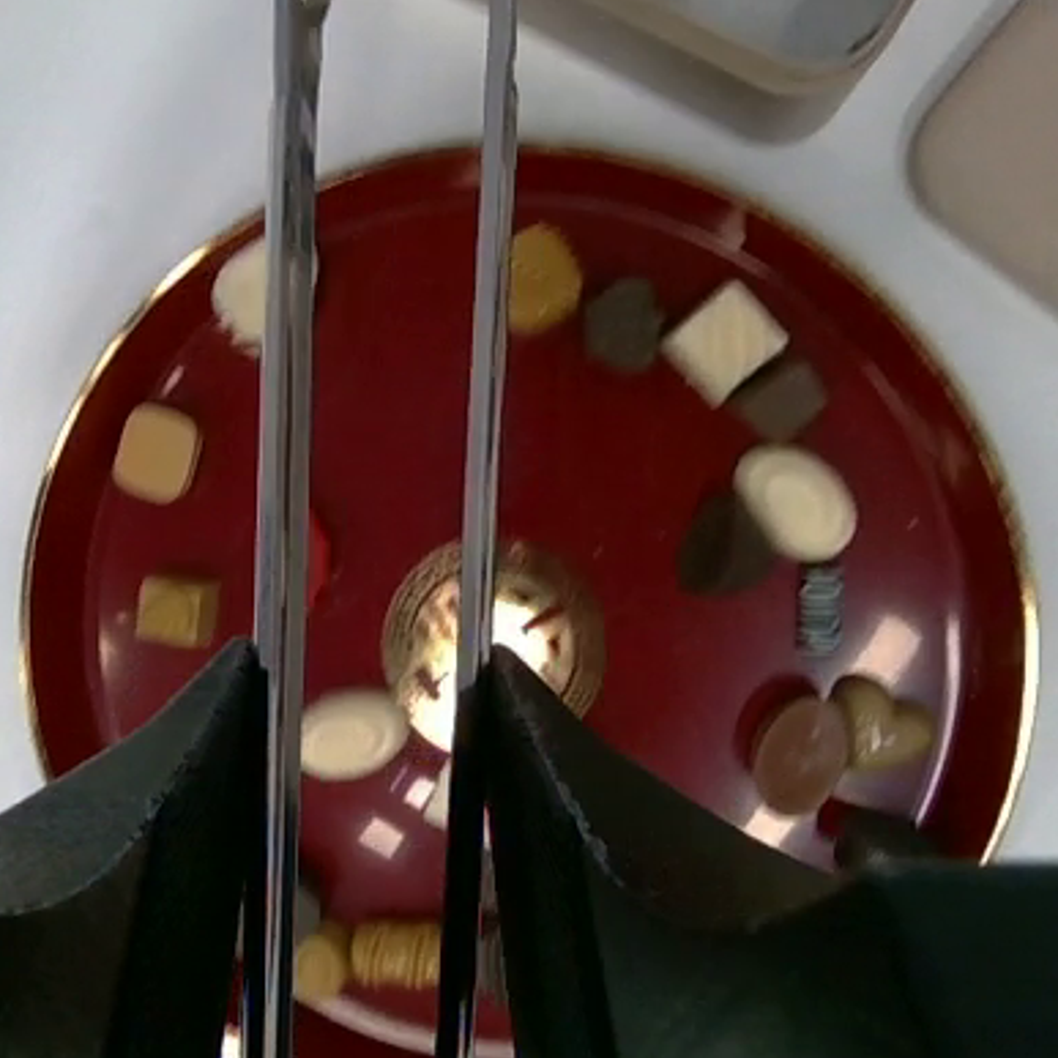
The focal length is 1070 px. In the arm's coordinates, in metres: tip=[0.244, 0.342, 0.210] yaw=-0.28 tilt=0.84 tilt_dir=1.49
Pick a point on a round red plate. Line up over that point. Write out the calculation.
Round red plate: at (613, 457)
Going straight down, the gripper lands at: (507, 567)
Gap right in the image: about 0.032 m
Gap up in the image: about 0.034 m
Image right, in the arm's axes = (cos(yaw), sin(yaw)) = (cos(-0.28), sin(-0.28)) = (0.961, -0.276)
Image up, in the arm's axes = (-sin(yaw), cos(yaw)) = (0.276, 0.961)
Move = gap right * image right + gap up * image up = 0.032 * (0.961, -0.276) + 0.034 * (0.276, 0.961) = (0.040, 0.024) m
New position = tip + move = (0.244, 0.342) + (0.040, 0.024) = (0.284, 0.366) m
Distance to move = sqrt(0.040^2 + 0.024^2) = 0.047 m
Lined up before moving (within 0.02 m)? 0.047 >= 0.02, so no
